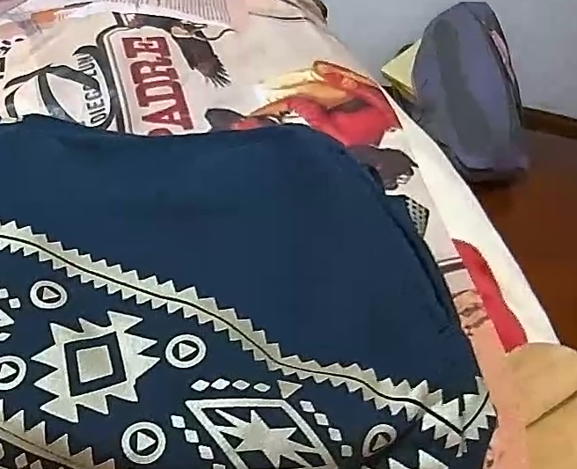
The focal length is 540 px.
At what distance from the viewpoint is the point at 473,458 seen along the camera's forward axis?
0.525 ft

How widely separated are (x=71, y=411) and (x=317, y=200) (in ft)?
0.430

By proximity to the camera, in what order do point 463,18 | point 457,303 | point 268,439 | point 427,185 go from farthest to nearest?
point 463,18, point 427,185, point 457,303, point 268,439

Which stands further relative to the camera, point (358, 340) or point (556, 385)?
point (556, 385)

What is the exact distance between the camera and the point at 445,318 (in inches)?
7.33

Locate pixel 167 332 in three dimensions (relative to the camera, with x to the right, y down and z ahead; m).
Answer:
(-0.037, 0.030, 0.161)

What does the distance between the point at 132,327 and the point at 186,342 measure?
1.7 centimetres

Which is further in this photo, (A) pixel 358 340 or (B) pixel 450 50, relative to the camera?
(B) pixel 450 50

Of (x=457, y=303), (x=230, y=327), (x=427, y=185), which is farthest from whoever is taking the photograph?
(x=427, y=185)

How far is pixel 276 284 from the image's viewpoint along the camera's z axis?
0.187 meters

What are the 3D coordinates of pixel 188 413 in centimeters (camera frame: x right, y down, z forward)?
(-2.7, 4.9, 14.3)

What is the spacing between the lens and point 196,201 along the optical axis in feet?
0.706

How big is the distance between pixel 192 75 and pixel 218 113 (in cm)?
4.4

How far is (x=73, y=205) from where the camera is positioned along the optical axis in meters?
0.201

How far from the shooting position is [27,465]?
0.131 metres

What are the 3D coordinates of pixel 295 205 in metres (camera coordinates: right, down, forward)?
(0.003, -0.012, 0.222)

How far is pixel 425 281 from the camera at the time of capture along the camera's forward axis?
197 mm

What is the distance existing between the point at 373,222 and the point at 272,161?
0.055m

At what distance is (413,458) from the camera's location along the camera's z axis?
0.513ft

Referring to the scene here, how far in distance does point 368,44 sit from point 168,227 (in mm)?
1386

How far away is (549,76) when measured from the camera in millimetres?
1561

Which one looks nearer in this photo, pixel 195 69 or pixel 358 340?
pixel 358 340

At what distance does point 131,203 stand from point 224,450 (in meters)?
0.109
